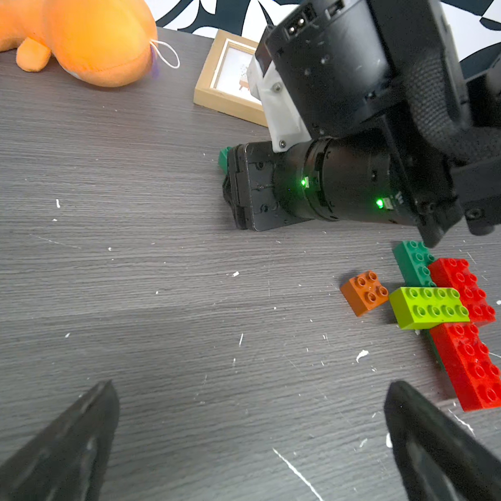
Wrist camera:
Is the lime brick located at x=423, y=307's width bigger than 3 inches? No
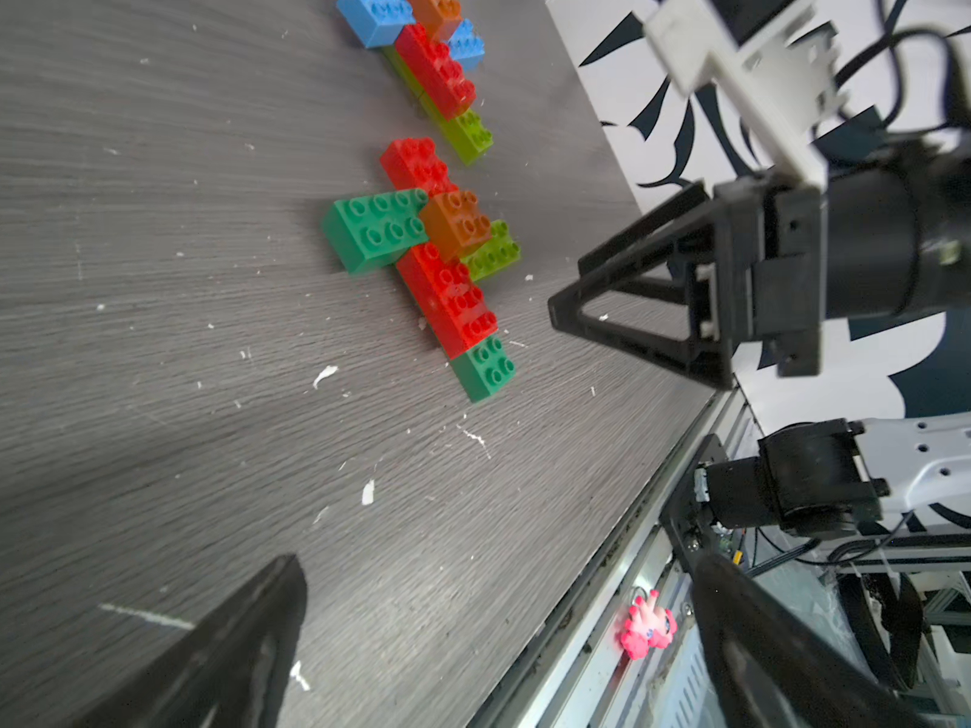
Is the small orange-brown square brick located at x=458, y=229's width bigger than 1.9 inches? No
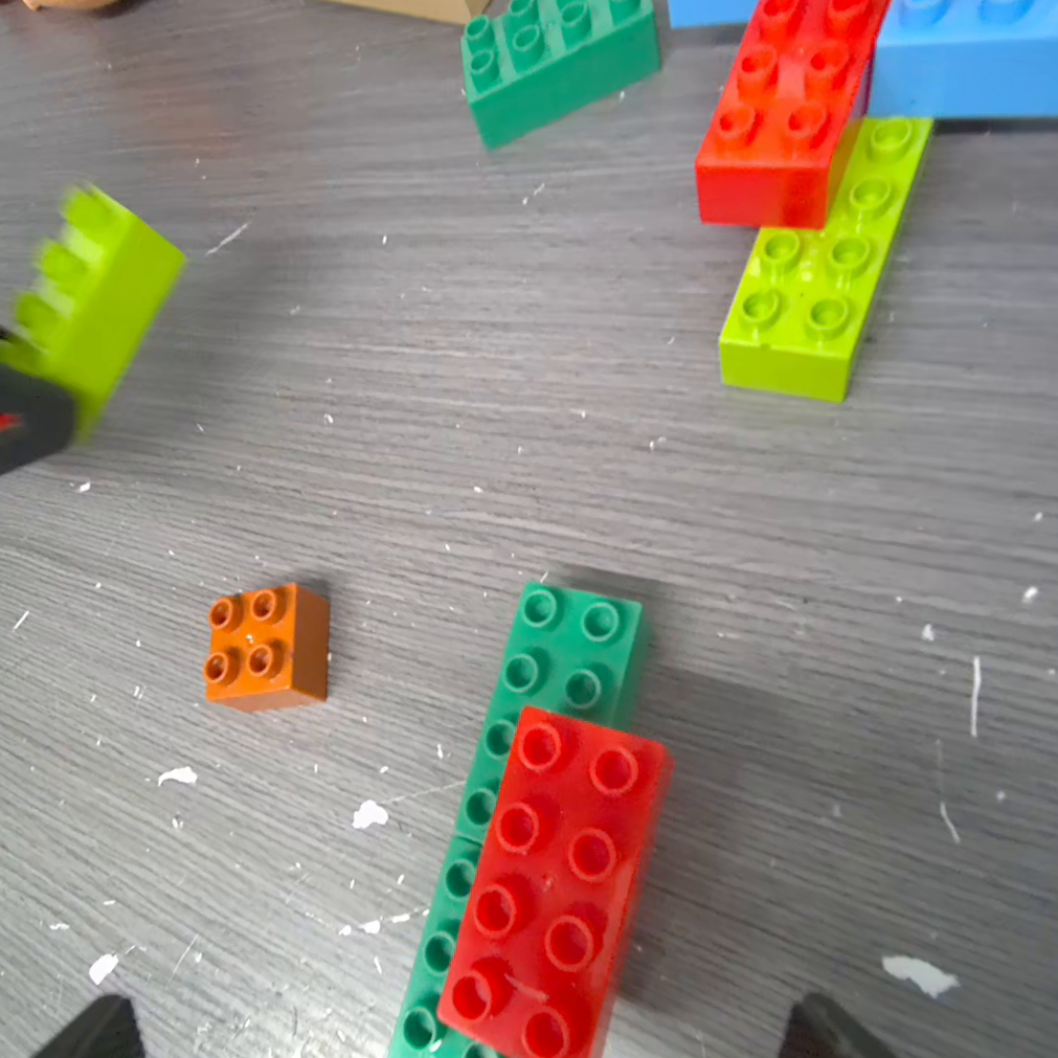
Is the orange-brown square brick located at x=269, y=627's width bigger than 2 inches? No
